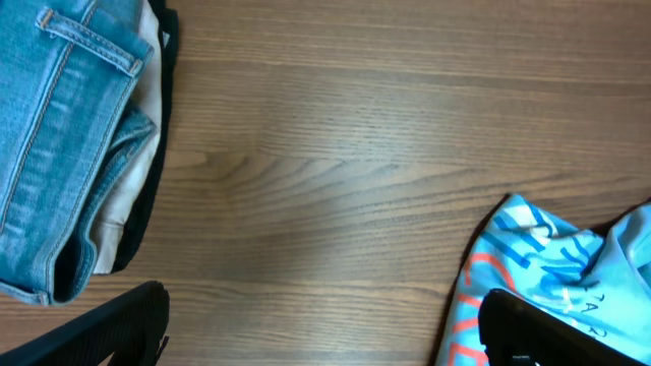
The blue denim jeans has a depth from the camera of 183 mm.
